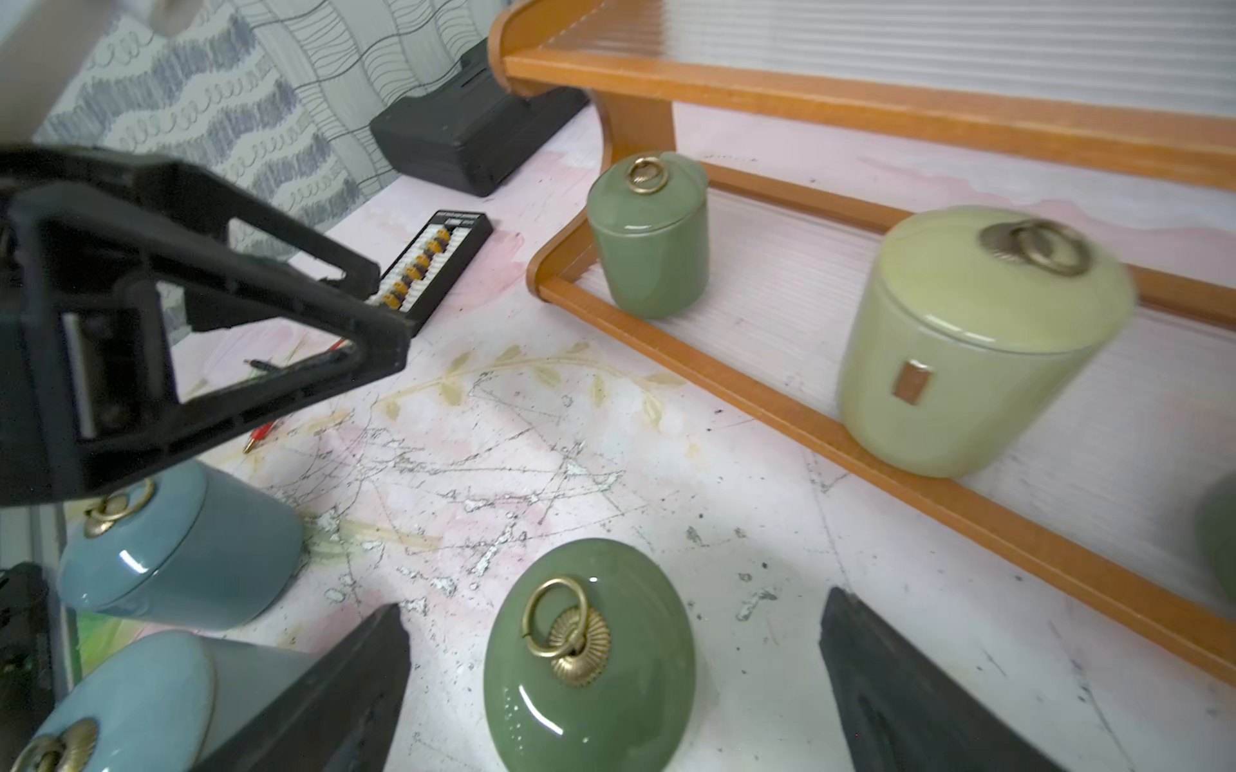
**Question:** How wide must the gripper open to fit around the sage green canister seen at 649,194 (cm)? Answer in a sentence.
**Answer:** The sage green canister seen at 649,194 has a width of 7.0 cm.

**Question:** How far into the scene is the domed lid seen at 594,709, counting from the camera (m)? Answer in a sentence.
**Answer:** Seen from the camera, the domed lid seen at 594,709 lies at a depth of 0.134 m.

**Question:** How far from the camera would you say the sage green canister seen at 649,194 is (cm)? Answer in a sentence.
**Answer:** From the viewpoint of this photo, the sage green canister seen at 649,194 is 24.4 cm away.

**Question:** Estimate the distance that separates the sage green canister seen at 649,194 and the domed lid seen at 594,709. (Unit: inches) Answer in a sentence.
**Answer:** The distance of the sage green canister seen at 649,194 from the domed lid seen at 594,709 is about 8.8 in.

